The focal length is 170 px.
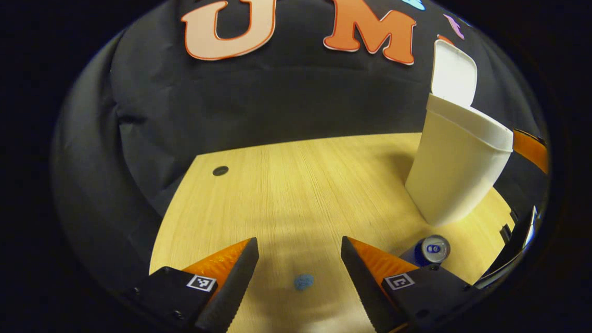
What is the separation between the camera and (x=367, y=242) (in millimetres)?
212

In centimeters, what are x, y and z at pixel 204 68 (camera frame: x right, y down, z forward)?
(-23.4, -28.6, 30.2)

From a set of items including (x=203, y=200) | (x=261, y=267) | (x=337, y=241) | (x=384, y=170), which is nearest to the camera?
(x=261, y=267)

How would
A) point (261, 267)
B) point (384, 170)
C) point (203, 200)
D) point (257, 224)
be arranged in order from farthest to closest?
1. point (384, 170)
2. point (203, 200)
3. point (257, 224)
4. point (261, 267)

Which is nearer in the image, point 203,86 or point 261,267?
point 261,267

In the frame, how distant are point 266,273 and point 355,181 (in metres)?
0.264

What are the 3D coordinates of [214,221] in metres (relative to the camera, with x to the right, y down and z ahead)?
(-0.150, 0.115, 0.261)

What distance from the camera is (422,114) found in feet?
1.633

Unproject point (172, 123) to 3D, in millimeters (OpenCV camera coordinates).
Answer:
(-364, -147, 373)

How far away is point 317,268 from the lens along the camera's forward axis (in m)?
0.185

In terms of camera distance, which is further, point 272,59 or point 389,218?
point 272,59

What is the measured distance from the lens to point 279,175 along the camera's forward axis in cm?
37.4

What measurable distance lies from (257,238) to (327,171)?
22.4 cm

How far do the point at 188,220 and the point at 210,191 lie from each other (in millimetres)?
95

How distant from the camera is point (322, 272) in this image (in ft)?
0.585

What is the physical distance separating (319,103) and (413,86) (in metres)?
0.369

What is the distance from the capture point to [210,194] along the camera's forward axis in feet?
1.066

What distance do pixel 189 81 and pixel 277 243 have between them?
476 millimetres

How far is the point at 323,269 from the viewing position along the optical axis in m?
0.183

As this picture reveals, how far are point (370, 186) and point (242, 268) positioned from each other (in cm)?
30.0

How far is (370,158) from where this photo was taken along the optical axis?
0.411 metres

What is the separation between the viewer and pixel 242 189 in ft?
1.105

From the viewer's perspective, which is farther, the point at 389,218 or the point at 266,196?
the point at 266,196
